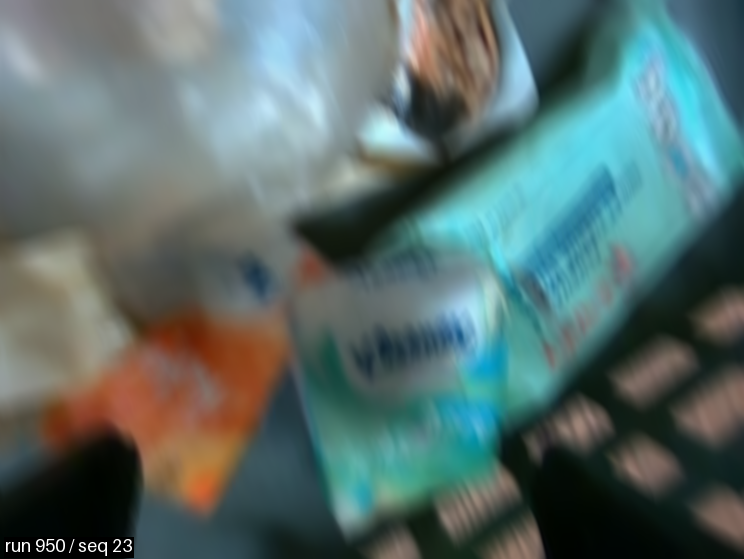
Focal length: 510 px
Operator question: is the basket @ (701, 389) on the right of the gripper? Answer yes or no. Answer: Yes.
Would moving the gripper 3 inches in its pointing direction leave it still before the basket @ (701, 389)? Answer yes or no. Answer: No.
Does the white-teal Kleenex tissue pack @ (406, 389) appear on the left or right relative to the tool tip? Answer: Right.
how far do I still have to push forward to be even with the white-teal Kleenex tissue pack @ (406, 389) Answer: 1 inch.
